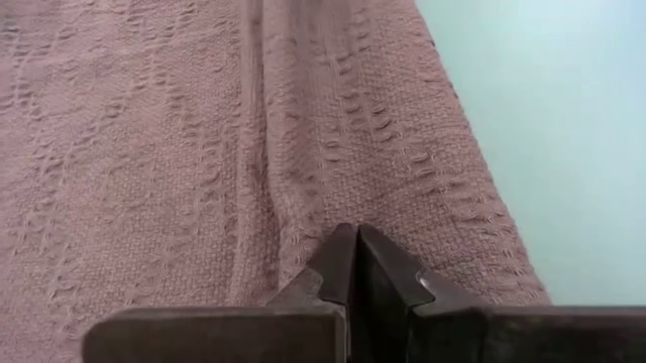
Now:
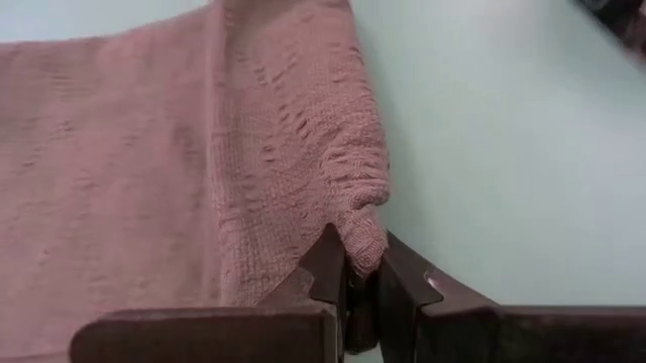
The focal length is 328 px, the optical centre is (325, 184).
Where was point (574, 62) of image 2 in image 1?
out of view
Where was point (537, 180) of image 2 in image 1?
out of view
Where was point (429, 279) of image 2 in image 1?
on the gripper
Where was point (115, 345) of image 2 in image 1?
on the gripper
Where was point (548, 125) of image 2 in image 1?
out of view
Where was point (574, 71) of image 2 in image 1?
out of view
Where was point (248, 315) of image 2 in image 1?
on the gripper
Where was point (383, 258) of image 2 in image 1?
on the gripper
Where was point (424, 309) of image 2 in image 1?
on the gripper
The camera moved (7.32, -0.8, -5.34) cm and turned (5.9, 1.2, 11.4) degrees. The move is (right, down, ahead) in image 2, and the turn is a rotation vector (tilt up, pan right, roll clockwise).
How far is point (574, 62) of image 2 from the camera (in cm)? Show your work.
Match in image 1: out of view, so can't triangulate
Estimated depth ≈ 17.6 cm
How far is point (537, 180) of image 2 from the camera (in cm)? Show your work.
Match in image 1: out of view, so can't triangulate
Estimated depth ≈ 14.5 cm
